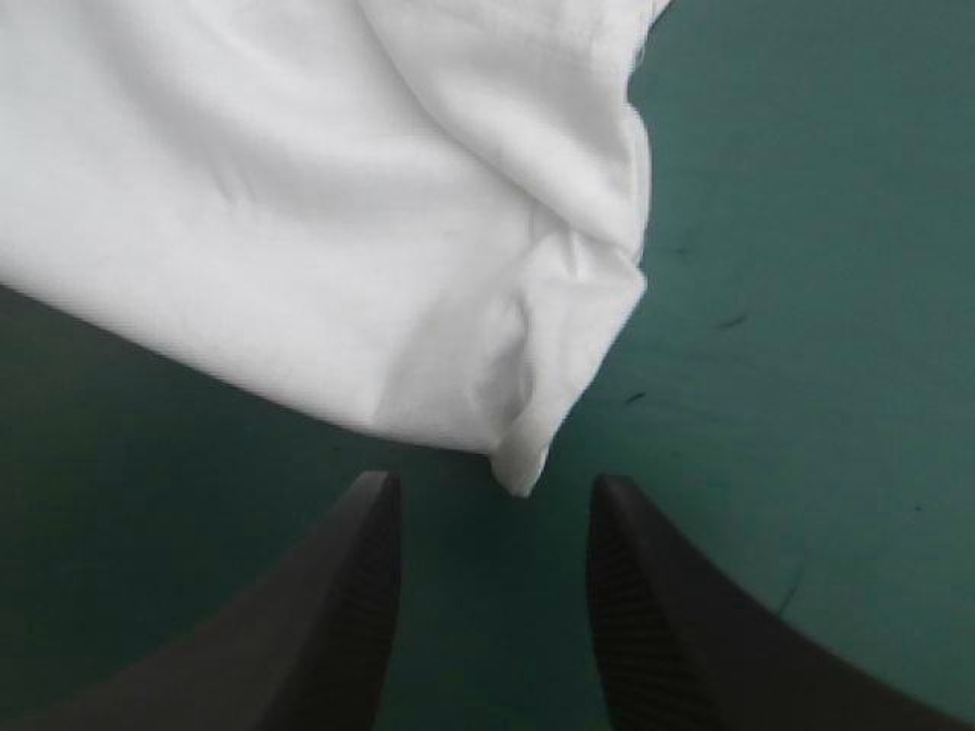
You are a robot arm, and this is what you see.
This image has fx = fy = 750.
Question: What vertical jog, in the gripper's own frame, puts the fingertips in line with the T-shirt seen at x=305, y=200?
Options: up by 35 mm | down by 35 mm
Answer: up by 35 mm

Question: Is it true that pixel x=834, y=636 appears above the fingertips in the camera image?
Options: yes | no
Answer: no

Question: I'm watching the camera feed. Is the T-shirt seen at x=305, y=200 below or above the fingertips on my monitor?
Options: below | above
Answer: above

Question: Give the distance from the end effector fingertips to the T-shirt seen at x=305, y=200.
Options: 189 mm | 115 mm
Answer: 115 mm

